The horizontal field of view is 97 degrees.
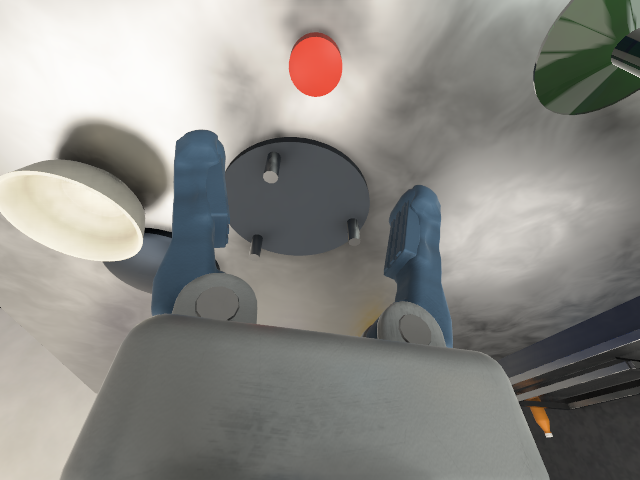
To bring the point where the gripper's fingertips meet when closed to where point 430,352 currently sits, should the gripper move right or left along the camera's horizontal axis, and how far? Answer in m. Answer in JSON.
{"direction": "right", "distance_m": 0.023}

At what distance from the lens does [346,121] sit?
9.01 inches

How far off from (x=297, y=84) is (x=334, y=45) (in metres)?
0.03

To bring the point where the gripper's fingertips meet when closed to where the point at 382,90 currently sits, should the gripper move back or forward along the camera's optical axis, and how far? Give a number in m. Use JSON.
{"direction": "forward", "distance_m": 0.091}

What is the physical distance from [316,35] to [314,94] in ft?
0.11

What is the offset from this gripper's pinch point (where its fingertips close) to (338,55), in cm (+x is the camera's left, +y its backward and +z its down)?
(-1.4, -6.4, -9.4)

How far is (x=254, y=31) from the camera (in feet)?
0.60

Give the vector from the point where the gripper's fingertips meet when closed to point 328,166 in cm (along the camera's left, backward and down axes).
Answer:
(-0.9, -13.1, -4.0)

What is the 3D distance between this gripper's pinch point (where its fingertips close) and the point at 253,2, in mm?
136

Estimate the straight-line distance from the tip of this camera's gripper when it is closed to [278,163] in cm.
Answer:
12.4

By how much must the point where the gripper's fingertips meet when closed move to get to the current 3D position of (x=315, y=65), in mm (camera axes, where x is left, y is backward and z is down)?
(1, -66, -89)

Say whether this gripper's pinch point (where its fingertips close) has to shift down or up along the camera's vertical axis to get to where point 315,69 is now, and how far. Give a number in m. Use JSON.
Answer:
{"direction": "up", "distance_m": 0.087}

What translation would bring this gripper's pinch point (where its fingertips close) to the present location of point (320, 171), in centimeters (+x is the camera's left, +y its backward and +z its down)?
(-0.2, -13.5, -3.6)

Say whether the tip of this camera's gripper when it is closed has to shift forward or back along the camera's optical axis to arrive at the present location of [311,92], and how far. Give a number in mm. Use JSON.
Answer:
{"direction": "forward", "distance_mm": 80}

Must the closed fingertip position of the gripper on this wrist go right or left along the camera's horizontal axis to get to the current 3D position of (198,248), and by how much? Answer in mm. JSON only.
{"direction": "left", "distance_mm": 30}

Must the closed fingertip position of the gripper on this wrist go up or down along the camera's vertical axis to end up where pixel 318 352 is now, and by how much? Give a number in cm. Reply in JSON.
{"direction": "down", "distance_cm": 4.4}

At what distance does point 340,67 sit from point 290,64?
3.3 centimetres

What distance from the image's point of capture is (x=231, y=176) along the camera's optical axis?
25.9cm

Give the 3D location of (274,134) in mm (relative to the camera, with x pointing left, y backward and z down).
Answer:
(38, -237, -88)

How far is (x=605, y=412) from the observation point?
1590mm
